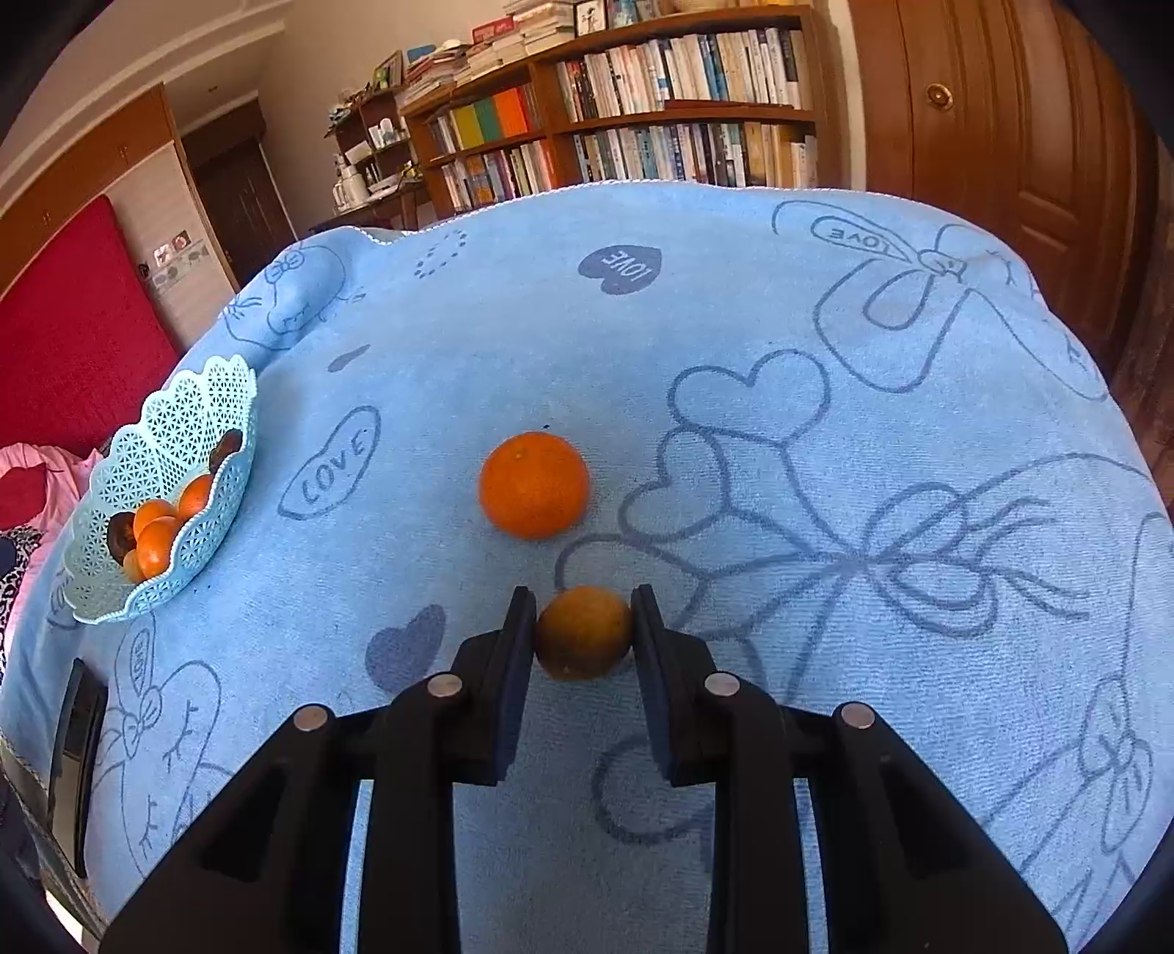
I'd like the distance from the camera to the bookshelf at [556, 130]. About 105.1 centimeters from the camera.
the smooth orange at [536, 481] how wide I'd say 4.0 centimeters.
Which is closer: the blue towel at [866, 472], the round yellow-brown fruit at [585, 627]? It's the round yellow-brown fruit.
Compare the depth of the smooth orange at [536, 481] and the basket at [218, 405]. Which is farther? The basket sits farther back.
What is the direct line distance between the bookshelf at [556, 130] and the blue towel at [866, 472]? ~139.8 centimeters
